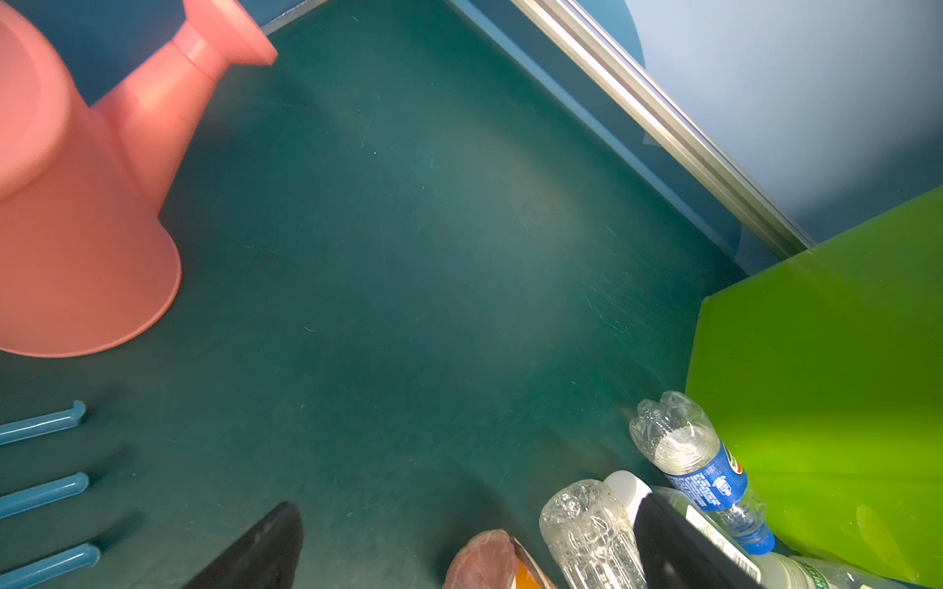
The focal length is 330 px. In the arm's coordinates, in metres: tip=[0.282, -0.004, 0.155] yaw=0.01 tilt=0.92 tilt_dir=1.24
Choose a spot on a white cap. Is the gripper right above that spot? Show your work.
White cap: at (630, 489)
Spot straight below the gripper: (371, 484)
Offset right in the image ≈ 0.192 m
Offset up in the image ≈ -0.007 m
Image right, in the arm's axes = (cos(yaw), sin(yaw)) = (cos(0.01), sin(0.01)) = (1.000, 0.010)
Image up, in the arm's axes = (-sin(yaw), cos(yaw)) = (-0.010, 1.000)
Move = offset right × image right + offset up × image up = 0.192 × (1.000, 0.010) + (-0.007) × (-0.010, 1.000) = (0.192, -0.005) m
Goal = tip + move = (0.282, -0.004) + (0.192, -0.005) = (0.474, -0.009) m
Length of the move = √(0.192² + (-0.005)²) = 0.192 m
Lined up (within 0.02 m)? 0.192 ≥ 0.02, so no
